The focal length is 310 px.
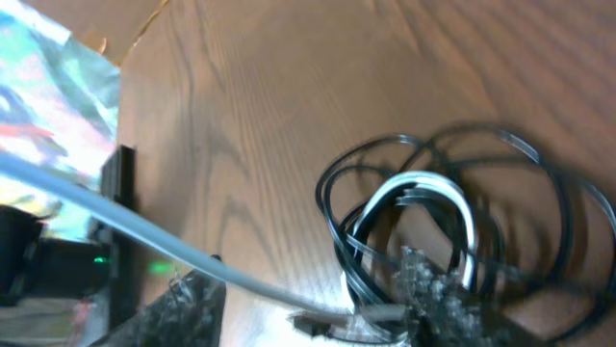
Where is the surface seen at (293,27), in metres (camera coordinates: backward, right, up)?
(-0.350, -0.014, 0.162)

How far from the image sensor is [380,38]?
26.5 cm

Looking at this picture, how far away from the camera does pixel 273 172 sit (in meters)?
0.287

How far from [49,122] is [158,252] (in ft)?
2.309

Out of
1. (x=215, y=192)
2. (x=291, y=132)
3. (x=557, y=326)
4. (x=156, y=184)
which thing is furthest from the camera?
(x=156, y=184)

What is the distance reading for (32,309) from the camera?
316mm

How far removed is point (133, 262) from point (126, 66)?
515 millimetres

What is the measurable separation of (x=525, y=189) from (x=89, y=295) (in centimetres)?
42.3

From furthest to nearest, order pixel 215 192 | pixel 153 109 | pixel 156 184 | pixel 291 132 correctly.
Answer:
1. pixel 153 109
2. pixel 156 184
3. pixel 215 192
4. pixel 291 132

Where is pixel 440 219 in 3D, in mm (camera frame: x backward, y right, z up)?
(-180, 78, -27)

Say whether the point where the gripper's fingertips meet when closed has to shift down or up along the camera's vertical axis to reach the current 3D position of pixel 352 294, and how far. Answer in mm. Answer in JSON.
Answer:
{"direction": "down", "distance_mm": 38}

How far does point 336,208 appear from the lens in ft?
0.763

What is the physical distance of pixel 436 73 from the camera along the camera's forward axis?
8.68 inches

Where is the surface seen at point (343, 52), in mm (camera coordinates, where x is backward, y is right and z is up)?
(-286, 35, 110)

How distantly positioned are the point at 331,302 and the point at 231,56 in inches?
13.28

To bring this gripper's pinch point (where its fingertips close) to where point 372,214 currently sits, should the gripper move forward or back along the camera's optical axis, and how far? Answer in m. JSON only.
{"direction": "forward", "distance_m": 0.107}

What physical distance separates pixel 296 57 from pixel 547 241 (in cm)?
26.5

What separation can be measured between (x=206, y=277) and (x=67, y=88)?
2.970ft

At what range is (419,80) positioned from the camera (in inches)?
8.95

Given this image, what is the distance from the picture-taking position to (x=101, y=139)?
88.6cm

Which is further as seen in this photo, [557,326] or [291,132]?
[291,132]

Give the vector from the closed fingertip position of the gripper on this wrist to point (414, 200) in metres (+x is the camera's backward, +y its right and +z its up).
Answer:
(-0.097, 0.067, 0.017)

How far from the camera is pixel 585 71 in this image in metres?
0.167

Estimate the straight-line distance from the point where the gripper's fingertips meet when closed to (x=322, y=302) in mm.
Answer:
131

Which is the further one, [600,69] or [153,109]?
[153,109]

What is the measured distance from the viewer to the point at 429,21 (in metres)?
0.240

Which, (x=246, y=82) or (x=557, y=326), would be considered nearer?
(x=557, y=326)
